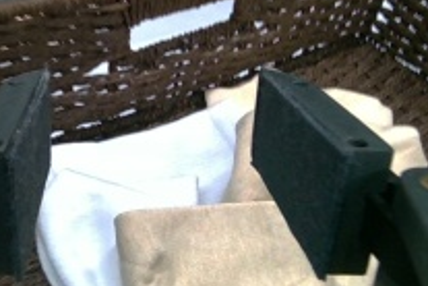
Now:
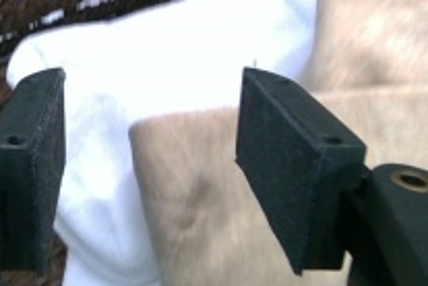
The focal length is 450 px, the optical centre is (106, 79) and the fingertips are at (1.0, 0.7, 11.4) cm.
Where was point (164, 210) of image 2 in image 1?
[135, 270]
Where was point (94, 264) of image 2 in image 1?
out of view
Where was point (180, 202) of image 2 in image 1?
[145, 265]
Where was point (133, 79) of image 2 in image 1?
[115, 185]
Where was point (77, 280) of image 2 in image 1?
out of view
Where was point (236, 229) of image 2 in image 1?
out of view
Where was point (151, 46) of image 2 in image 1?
[127, 161]
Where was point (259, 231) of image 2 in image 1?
out of view
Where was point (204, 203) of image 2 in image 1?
[159, 269]
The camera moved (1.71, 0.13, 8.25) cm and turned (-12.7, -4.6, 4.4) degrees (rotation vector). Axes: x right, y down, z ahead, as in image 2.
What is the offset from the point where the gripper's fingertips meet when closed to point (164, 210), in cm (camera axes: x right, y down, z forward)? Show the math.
In image 1: (135, 270)
Lens distortion: small
Corrected for the turn = (135, 270) rotated by (12.7, 4.6, -4.4) degrees = (179, 158)
Parallax in y = 158 - 210 = -52 px
Pixels from centre = 158 - 79 = 79 px
Depth = (focal length * move down - pixels from centre * move ahead) / parallax = (450 * 0.13 - 79 * 8.25) / (-52) = (58.5 - 651.75) / (-52) = -593.25 / (-52) = 11.4 cm
Right of the camera = (x - centre x) * depth / focal length = (164 - 106) * 11.4 / 450 = 1.5 cm
Down from the camera = (y - centre y) * depth / focal length = (210 - 79) * 11.4 / 450 = 3.3 cm
Offset = (right, down, depth) - fingertips = (1.5, 3.3, 11.4) - (1.0, 0.7, 11.4) = (0.5, 2.6, 0.0) cm
Between the fingers? no
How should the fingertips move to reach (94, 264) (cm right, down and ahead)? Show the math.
In image 1: out of view, so can't triangulate
Depth by eye ≈ 15.0 cm
Right of the camera = (x - centre x) * depth / focal length = (94 - 106) * 15.0 / 450 = -0.4 cm
Down from the camera = (y - centre y) * depth / focal length = (264 - 79) * 15.0 / 450 = 6.2 cm
Offset = (right, down, depth) - fingertips = (-0.4, 6.2, 15.0) - (1.0, 0.7, 11.4) = (-1.4, 5.5, 3.6) cm
Between the fingers? no
